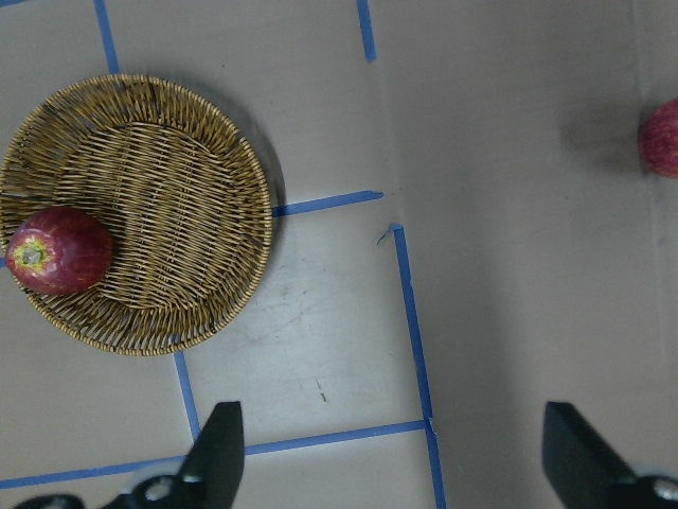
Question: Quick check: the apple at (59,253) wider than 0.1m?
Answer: No.

